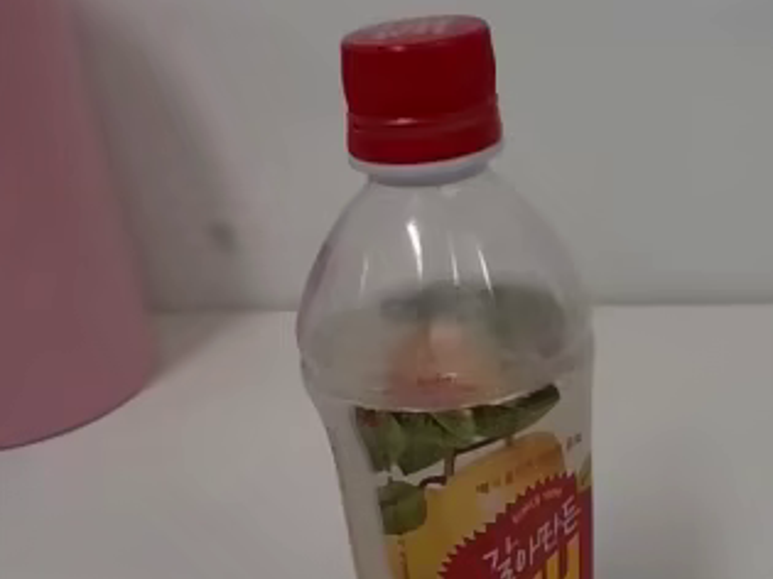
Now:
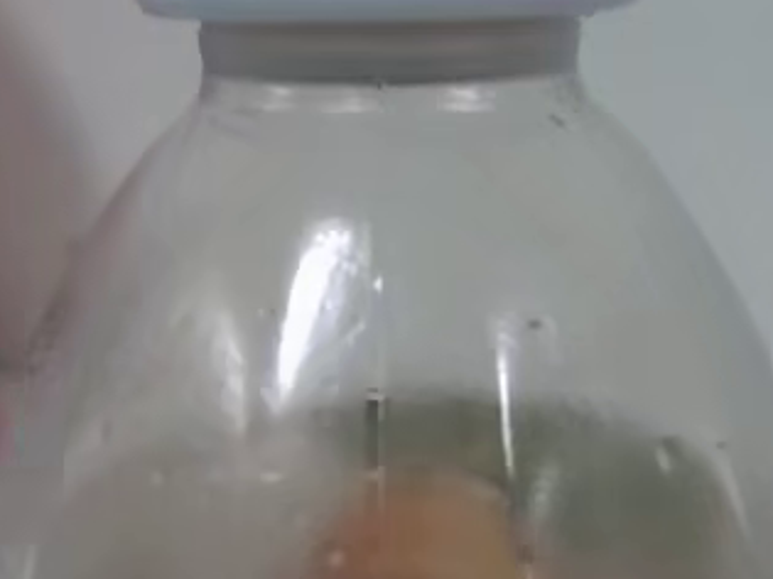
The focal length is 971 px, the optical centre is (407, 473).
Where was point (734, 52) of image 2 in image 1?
[674, 38]
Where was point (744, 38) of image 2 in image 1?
[680, 27]
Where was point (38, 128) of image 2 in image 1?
[174, 132]
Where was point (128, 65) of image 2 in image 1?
[237, 81]
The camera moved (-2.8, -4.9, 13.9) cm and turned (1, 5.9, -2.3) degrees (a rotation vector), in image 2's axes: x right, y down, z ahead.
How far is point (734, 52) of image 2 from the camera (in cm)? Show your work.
Same point in image 1: (674, 38)
Lens distortion: small
Without the rotation = (674, 38) rotated by (-1, -5.9, 2.3) degrees = (584, 77)
Shift in x = 584 - 734 = -150 px
Pixels from centre = 584 - 407 = 177 px
Depth = (focal length × move right - pixels from centre × move ahead) / shift = (971 × (-2.8) - 177 × 13.9) / (-150) = (-2718.8 - 2460.3) / (-150) = -5179.1 / (-150) = 34.5 cm
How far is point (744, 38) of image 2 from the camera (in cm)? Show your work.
Same point in image 1: (680, 27)
Lens distortion: small
Without the rotation = (680, 27) rotated by (-1, -5.9, 2.3) degrees = (590, 67)
Shift in x = 590 - 744 = -154 px
Pixels from centre = 590 - 407 = 183 px
Depth = (focal length × move right - pixels from centre × move ahead) / shift = (971 × (-2.8) - 183 × 13.9) / (-154) = (-2718.8 - 2543.7) / (-154) = -5262.5 / (-154) = 34.2 cm
